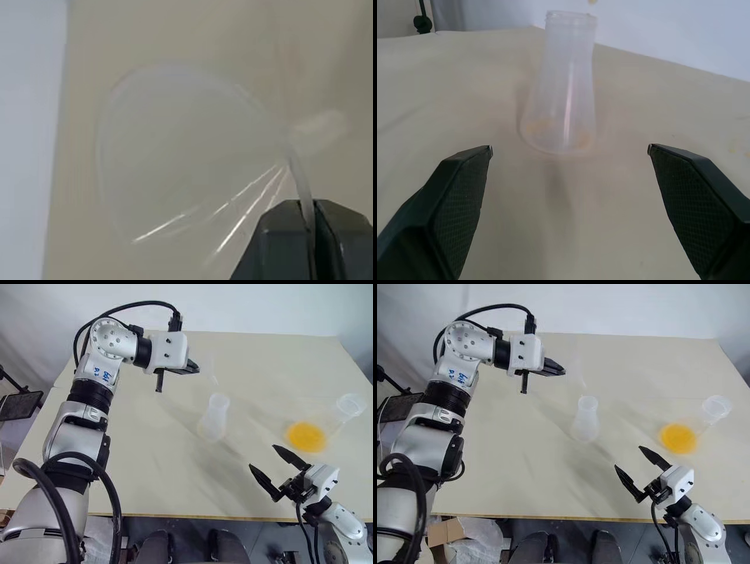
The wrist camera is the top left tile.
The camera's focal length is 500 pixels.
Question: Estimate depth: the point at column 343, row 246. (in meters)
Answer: 0.068 meters.

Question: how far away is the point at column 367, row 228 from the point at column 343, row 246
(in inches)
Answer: 0.3 inches.

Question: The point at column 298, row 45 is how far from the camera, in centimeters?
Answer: 35.3 centimeters.

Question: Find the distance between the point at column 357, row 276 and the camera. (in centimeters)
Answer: 6.3 centimeters.

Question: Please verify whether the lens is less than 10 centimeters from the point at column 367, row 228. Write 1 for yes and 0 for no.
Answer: 1

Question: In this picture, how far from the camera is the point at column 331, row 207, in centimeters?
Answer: 8.1 centimeters.

